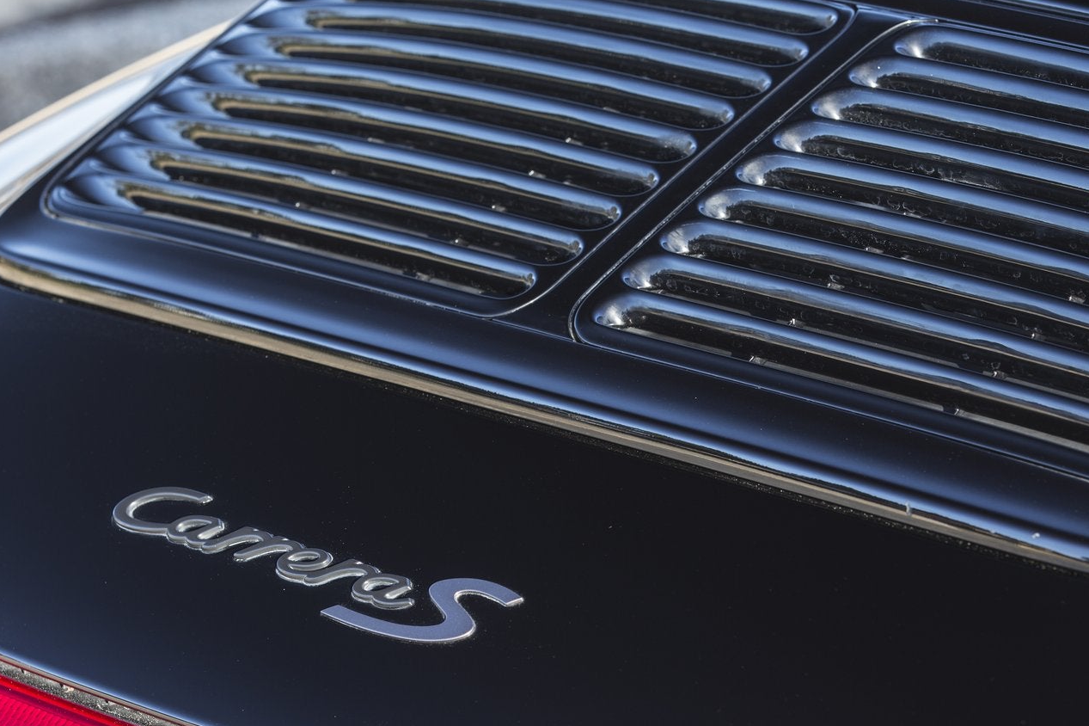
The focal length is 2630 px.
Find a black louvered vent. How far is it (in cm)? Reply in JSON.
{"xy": [443, 113], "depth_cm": 138.2}
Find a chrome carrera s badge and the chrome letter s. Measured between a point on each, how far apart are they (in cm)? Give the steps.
Chrome carrera s badge: pixel (314, 568), depth: about 113.0 cm
Chrome letter s: pixel (443, 604), depth: about 110.2 cm
Offset across the image: about 5.7 cm
Depth offset = 113.0 - 110.2 = 2.8 cm
Total distance = sqrt(offset across the image^2 + depth offset^2) = sqrt(5.7^2 + 2.8^2) = 6.4 cm
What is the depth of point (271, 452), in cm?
118.1
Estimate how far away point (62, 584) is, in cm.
115.8
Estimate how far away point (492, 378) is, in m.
1.191
